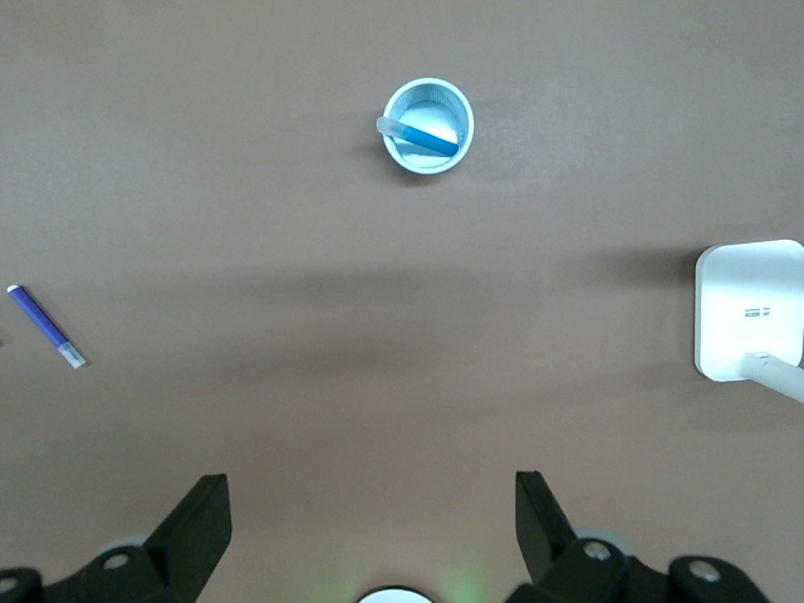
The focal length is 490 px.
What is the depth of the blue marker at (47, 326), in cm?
61.1
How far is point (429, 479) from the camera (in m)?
0.661
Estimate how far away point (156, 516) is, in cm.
69.8
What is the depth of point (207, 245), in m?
0.608
